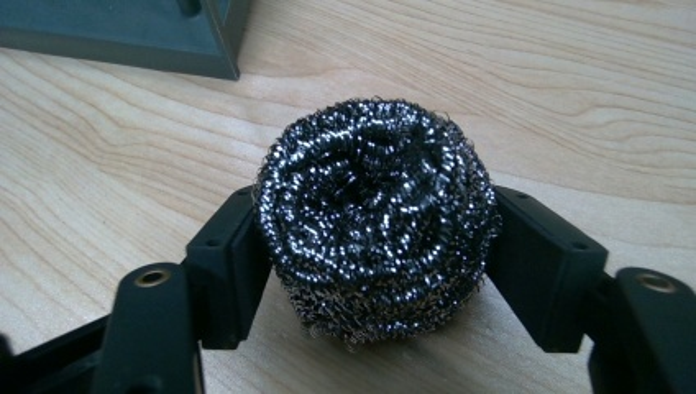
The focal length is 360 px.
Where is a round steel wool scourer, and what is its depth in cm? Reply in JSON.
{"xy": [378, 219], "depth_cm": 6.8}
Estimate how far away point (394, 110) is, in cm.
7.4
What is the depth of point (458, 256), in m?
0.070
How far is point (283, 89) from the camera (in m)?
0.145
